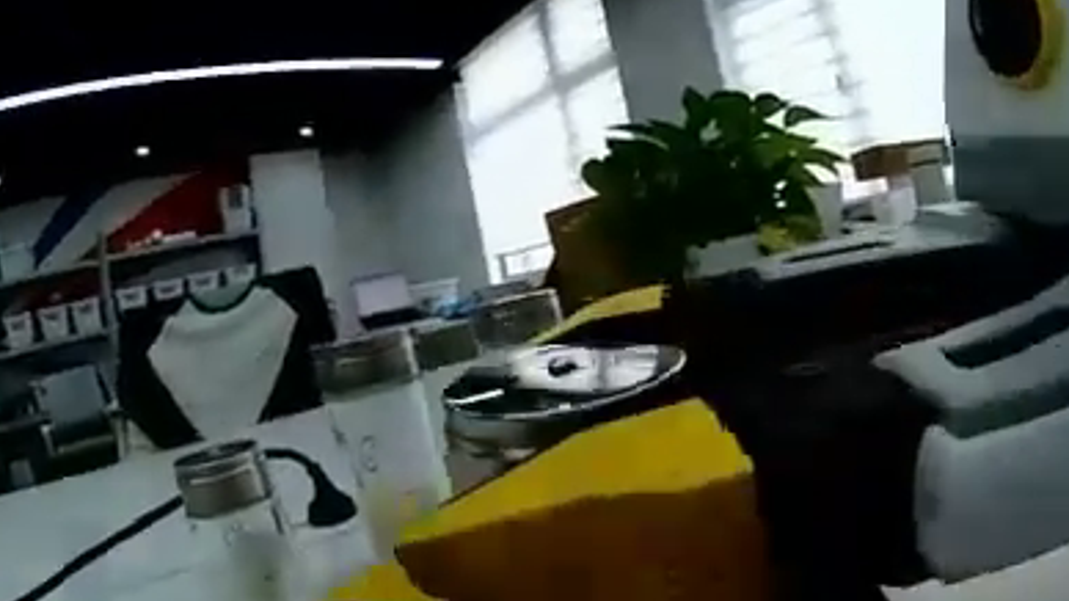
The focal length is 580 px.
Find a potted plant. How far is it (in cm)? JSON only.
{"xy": [725, 175], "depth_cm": 79.7}
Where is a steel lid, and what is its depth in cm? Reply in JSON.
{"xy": [546, 381], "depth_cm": 9.2}
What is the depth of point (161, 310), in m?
0.858
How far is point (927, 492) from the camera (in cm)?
5.1
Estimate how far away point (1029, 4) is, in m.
0.074
